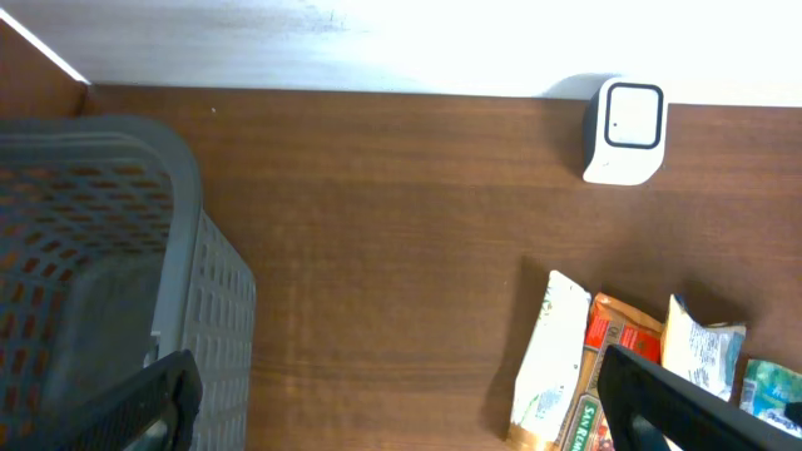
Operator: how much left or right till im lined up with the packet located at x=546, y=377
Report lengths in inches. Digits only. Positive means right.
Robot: 6.6
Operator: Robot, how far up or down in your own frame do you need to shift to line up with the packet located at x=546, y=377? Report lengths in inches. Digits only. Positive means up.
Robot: -11.4
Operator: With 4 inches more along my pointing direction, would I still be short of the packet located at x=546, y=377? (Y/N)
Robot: Y
